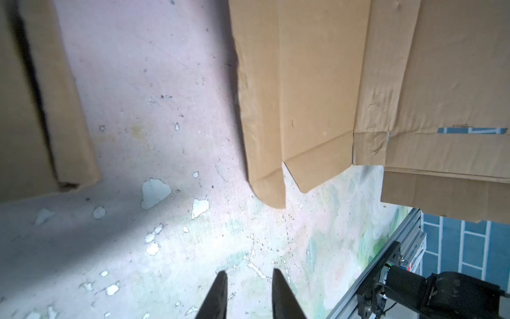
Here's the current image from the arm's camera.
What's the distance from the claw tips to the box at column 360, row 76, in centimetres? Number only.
29.4
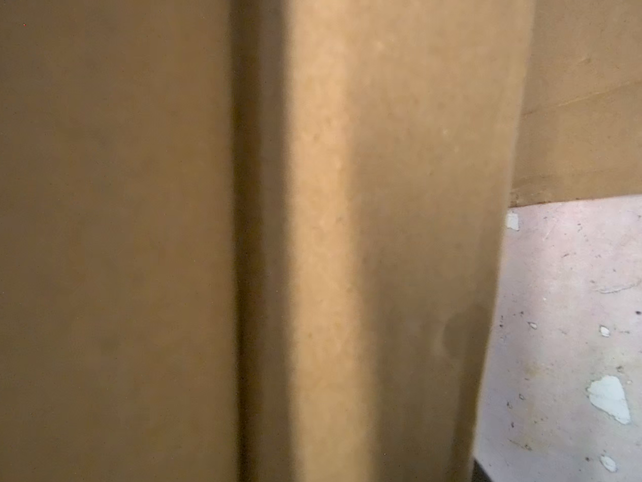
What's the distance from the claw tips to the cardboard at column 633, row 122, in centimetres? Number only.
18.2
